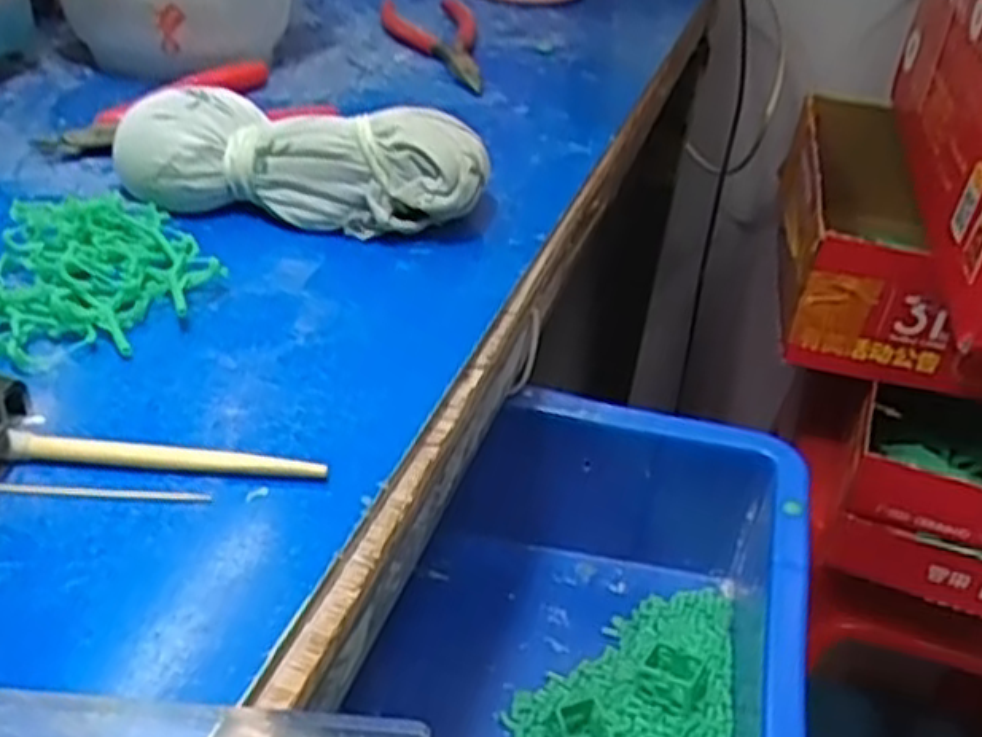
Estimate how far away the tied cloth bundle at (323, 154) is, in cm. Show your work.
Edge pixels: (111, 146), (488, 182)
True span ≈ 14.4 cm
Apparent span = sqrt((488 - 111)^2 + (182 - 146)^2) = 379 px
Focal length ≈ 1040 px
Distance = focal length * true span / apparent span = 1040 * 14.4 / 379 = 39.5 cm
